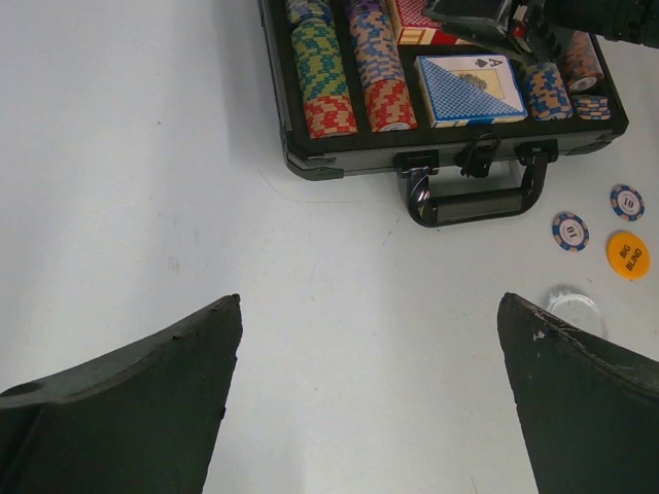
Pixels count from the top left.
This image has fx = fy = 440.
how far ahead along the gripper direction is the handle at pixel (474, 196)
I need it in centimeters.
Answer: Something like 21.5 cm.
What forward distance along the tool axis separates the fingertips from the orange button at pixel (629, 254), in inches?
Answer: The orange button at pixel (629, 254) is 8.0 in ahead.
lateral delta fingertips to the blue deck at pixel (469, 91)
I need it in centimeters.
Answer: Around 8.6 cm right.
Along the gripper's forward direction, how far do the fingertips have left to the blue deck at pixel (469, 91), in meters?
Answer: 0.270 m from the fingertips.
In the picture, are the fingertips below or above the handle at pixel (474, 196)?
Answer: The fingertips appear below the handle at pixel (474, 196) in the picture.
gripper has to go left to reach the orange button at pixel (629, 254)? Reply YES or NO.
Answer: NO
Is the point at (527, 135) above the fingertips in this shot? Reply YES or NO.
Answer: YES.
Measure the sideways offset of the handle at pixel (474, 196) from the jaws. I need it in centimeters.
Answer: Best guess: 9.4 cm right.
